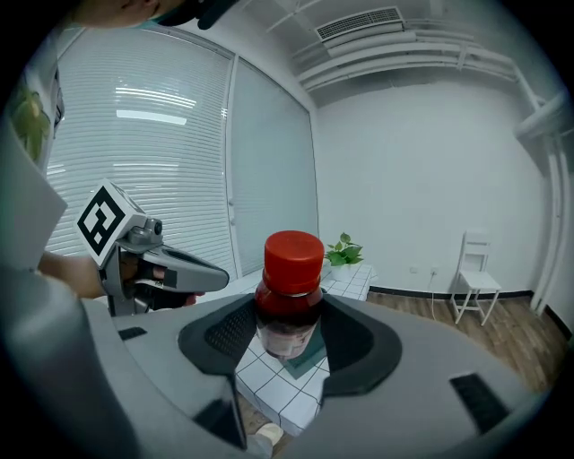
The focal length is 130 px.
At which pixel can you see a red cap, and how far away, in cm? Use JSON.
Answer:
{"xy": [291, 251], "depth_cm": 7.5}

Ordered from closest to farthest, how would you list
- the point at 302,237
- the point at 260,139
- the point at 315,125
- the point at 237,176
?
the point at 302,237
the point at 237,176
the point at 260,139
the point at 315,125

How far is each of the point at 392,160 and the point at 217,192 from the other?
173.9cm

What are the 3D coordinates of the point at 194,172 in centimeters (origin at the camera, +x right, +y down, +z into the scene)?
(-45.5, -27.1, 55.1)

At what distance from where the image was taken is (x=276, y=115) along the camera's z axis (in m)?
0.987

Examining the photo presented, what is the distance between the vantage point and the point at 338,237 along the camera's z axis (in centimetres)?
161.0

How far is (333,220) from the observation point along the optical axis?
1613 millimetres

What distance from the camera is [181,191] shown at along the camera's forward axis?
51.3 centimetres

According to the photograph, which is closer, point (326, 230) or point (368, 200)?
point (368, 200)

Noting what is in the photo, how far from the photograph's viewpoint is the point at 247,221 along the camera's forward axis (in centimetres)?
80.7

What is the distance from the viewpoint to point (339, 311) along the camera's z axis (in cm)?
7.6

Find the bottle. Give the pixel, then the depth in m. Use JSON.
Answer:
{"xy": [290, 301], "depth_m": 0.082}

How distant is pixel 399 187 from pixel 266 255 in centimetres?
175.3

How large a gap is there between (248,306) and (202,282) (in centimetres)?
7.8

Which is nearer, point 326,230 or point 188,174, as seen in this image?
point 188,174

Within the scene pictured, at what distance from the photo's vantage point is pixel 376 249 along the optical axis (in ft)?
4.714

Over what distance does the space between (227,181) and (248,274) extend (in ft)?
1.800

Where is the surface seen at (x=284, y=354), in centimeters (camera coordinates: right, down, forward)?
(-0.3, 12.0, 10.2)

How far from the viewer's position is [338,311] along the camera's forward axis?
0.077 metres
